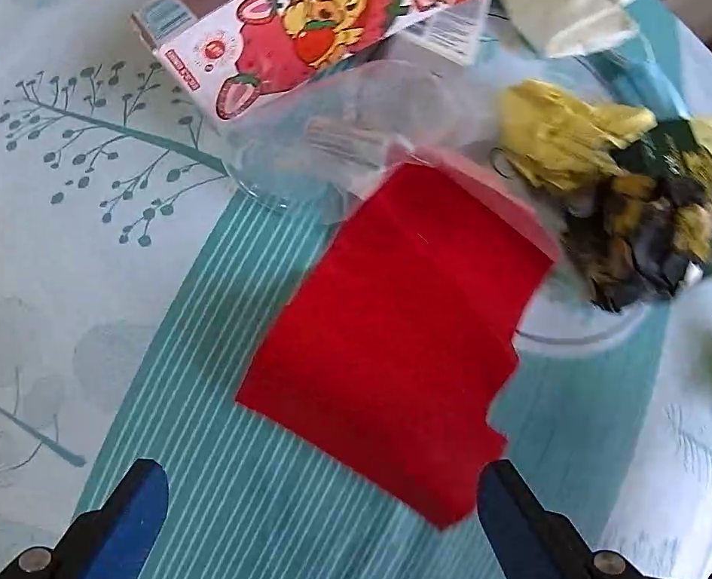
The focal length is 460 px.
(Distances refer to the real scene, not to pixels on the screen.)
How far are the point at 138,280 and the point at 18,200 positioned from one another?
0.062m

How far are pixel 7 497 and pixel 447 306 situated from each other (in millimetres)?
176

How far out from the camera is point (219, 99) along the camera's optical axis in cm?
14.2

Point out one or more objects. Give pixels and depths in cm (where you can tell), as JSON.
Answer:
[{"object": "dark snack bag", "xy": [643, 228], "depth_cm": 14.0}, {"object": "strawberry drink carton", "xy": [319, 16], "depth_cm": 13.6}, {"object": "clear plastic wrapper", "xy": [357, 137]}, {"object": "white wad", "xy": [560, 1], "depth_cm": 18.5}]

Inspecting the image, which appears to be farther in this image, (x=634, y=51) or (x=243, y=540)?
(x=634, y=51)

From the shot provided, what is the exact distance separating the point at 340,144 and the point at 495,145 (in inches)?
3.04

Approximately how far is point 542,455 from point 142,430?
0.504 feet

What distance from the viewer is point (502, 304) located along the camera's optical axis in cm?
17.7

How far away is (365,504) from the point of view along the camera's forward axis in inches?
5.94

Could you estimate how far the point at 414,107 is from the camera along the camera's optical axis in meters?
0.179

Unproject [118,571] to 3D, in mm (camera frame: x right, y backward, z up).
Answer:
(-46, -70, -54)

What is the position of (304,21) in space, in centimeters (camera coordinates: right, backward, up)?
(-1.5, -13.5, 8.9)

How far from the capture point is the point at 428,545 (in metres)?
0.153

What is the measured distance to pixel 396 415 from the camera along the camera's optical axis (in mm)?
154

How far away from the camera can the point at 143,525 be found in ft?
0.276

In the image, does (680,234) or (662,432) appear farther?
(662,432)

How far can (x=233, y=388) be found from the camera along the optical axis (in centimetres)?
14.7

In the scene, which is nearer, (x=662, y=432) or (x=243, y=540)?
(x=243, y=540)
